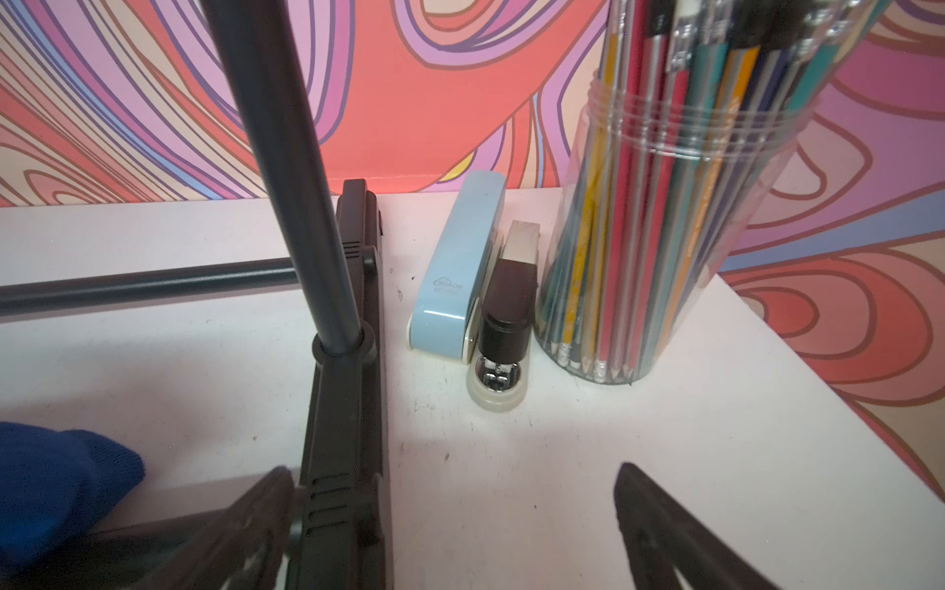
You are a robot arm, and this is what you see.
Find the gripper displacement, left-right and up-down in the camera view, that aligns it with the light-blue stapler at <461, 266>.
0.0 inches right and 0.3 inches up
Find the gripper displacement, left-right and up-down in the camera view, that aligns it with the black stapler at <505, 306>.
[A] 1.0 inches left and 0.1 inches up
[B] 1.0 inches right and 0.1 inches up
B
What's the remaining forward stroke to the black stapler at <505, 306>?
[A] 3.8 inches
[B] 6.7 inches
[C] 1.3 inches
[D] 2.2 inches
A
